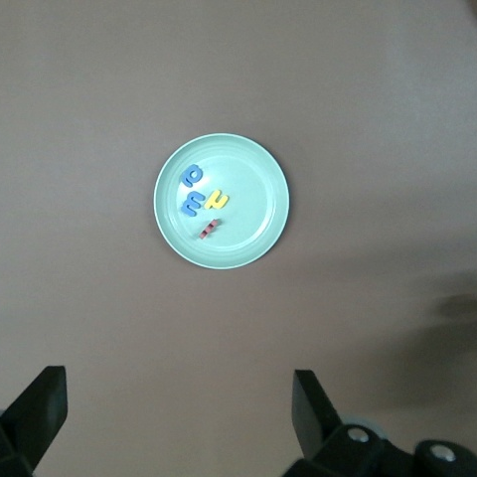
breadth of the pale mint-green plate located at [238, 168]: 0.198 m.
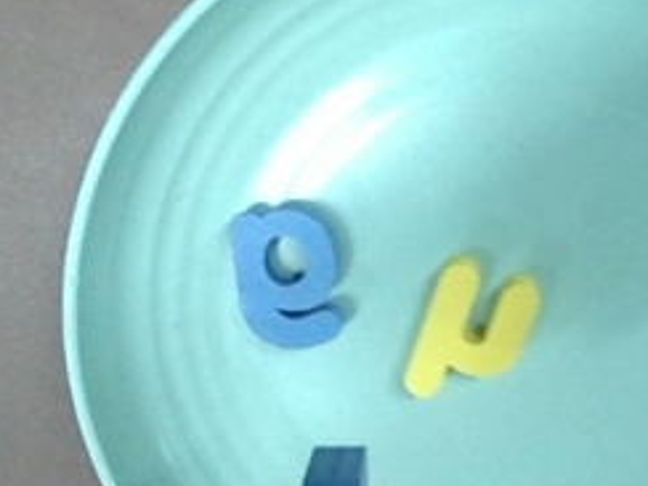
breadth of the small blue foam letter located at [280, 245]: 0.023 m.
